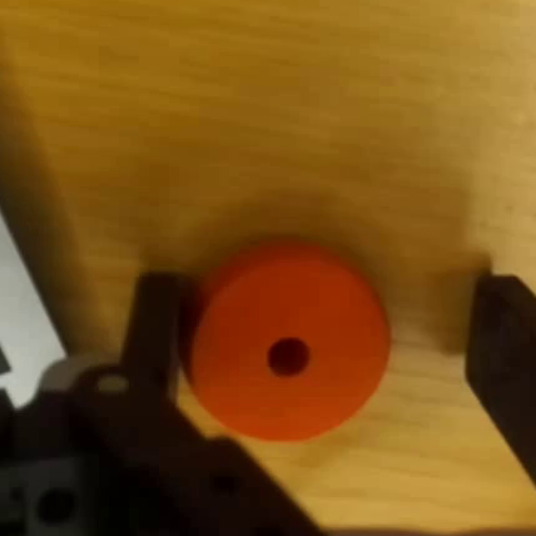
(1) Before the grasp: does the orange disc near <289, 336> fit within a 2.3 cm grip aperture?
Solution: No
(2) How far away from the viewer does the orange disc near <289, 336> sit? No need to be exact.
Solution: 16 cm
